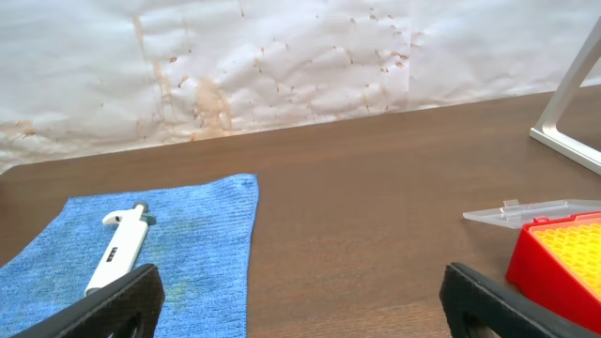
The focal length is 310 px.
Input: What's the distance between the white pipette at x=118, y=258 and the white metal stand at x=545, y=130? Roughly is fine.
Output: Around 600 mm, point to point.
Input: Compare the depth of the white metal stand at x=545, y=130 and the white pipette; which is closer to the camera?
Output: The white pipette is closest.
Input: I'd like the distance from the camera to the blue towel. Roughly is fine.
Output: I'd say 356 mm.
